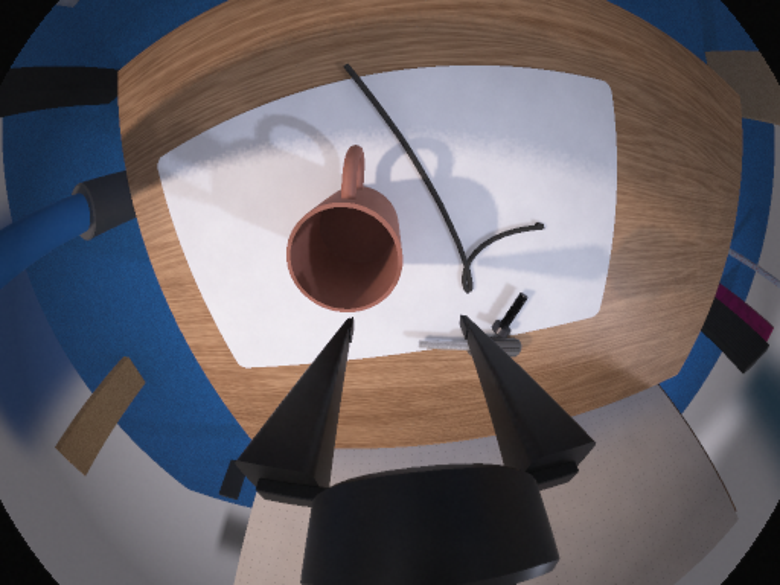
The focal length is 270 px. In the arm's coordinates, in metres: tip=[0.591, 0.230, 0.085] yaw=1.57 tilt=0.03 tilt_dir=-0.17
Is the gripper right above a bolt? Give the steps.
Bolt: pixel (506, 319)
Where the gripper would land: (401, 260)
Offset right in the picture: about 0.119 m
Offset up in the picture: about -0.065 m
Picture right, in the arm's axes = (cos(yaw), sin(yaw)) = (cos(1.57), sin(1.57)) = (0.001, 1.000)
Picture up, in the arm's axes = (-sin(yaw), cos(yaw)) = (-1.000, 0.001)
Move = offset right * picture right + offset up * picture up = 0.119 * (0.001, 1.000) + (-0.065) * (-1.000, 0.001) = (0.065, 0.119) m
New position = tip + move = (0.591, 0.230) + (0.065, 0.119) = (0.656, 0.349) m
Length of the move = sqrt(0.065^2 + 0.119^2) = 0.136 m
Lined up (within 0.02 m)? 0.136 >= 0.02, so no
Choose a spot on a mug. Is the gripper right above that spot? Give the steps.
Mug: pixel (348, 246)
Where the gripper would land: (401, 260)
Offset right in the picture: about -0.051 m
Offset up in the picture: about 0.018 m
Picture right, in the arm's axes = (cos(yaw), sin(yaw)) = (cos(1.57), sin(1.57)) = (0.001, 1.000)
Picture up, in the arm's axes = (-sin(yaw), cos(yaw)) = (-1.000, 0.001)
Move = offset right * picture right + offset up * picture up = -0.051 * (0.001, 1.000) + 0.018 * (-1.000, 0.001) = (-0.018, -0.051) m
New position = tip + move = (0.591, 0.230) + (-0.018, -0.051) = (0.573, 0.179) m
Length of the move = sqrt((-0.018)^2 + (-0.051)^2) = 0.054 m
Lined up (within 0.02 m)? 0.054 >= 0.02, so no
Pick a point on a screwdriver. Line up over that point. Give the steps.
Screwdriver: pixel (508, 345)
Where the gripper would land: (401, 260)
Offset right in the picture: about 0.128 m
Offset up in the picture: about -0.100 m
Picture right, in the arm's axes = (cos(yaw), sin(yaw)) = (cos(1.57), sin(1.57)) = (0.001, 1.000)
Picture up, in the arm's axes = (-sin(yaw), cos(yaw)) = (-1.000, 0.001)
Move = offset right * picture right + offset up * picture up = 0.128 * (0.001, 1.000) + (-0.100) * (-1.000, 0.001) = (0.100, 0.128) m
New position = tip + move = (0.591, 0.230) + (0.100, 0.128) = (0.691, 0.358) m
Length of the move = sqrt(0.100^2 + 0.128^2) = 0.162 m
Lined up before the move (within 0.02 m)? 0.162 >= 0.02, so no
